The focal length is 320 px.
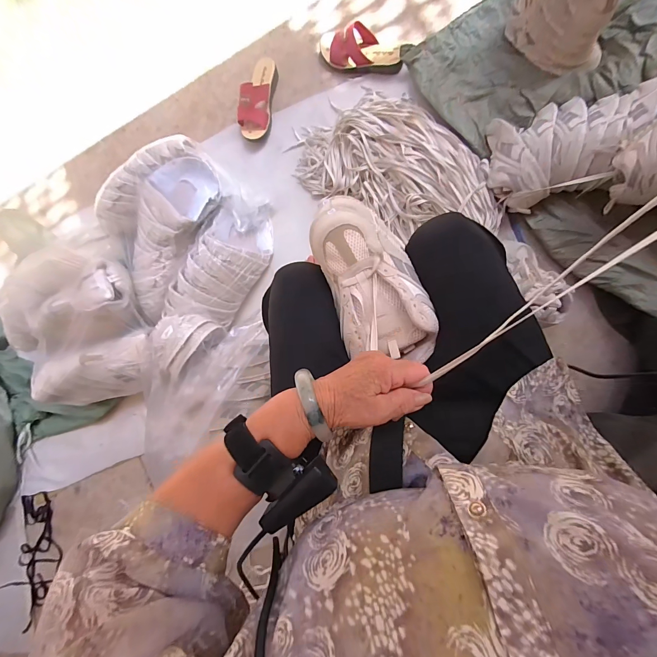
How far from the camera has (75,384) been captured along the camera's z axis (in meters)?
0.783

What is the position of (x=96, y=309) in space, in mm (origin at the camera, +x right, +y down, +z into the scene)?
(-534, -44, 732)

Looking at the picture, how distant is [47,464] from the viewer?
98.7cm

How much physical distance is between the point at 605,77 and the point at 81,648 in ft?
3.959

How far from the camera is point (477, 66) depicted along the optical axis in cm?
82.0

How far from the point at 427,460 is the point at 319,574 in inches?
4.99

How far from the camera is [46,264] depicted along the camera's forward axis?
789 mm

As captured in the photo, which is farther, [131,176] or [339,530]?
[131,176]

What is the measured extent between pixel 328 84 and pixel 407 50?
0.716 ft

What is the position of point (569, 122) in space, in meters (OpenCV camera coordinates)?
(0.501, -0.429, 0.662)

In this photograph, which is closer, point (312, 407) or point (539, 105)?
point (312, 407)

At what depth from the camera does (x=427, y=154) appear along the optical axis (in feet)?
2.379

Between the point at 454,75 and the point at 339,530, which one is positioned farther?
the point at 454,75

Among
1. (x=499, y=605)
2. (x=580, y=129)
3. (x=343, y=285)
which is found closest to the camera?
(x=499, y=605)

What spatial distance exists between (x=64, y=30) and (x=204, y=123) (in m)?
1.026

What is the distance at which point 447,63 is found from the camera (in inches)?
31.01

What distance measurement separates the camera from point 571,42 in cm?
72.2

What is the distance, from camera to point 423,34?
2.791 feet

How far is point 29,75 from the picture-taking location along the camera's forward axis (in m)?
1.338

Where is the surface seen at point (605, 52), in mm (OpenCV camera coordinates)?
(661, -658, 757)

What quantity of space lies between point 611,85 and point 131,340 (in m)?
1.266

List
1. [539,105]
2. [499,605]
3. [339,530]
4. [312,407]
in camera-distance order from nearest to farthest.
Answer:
[499,605]
[339,530]
[312,407]
[539,105]

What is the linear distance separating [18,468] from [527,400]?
1.396m
